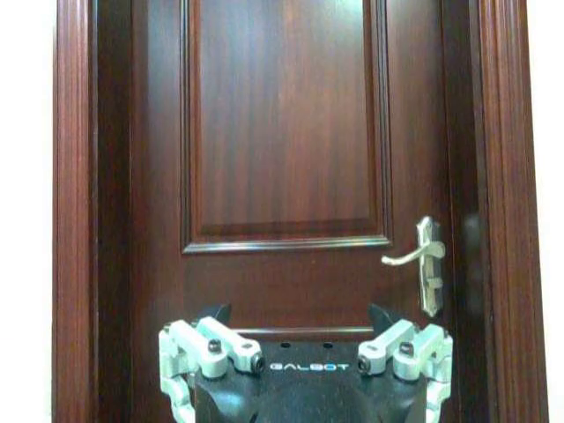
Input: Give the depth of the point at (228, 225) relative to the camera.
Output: 62.4 cm.
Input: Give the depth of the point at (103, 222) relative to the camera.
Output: 55.5 cm.
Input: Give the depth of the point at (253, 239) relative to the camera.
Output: 61.9 cm.
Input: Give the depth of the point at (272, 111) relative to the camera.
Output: 62.5 cm.
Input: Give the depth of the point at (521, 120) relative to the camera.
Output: 46.5 cm.
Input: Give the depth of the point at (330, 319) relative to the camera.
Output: 59.7 cm.
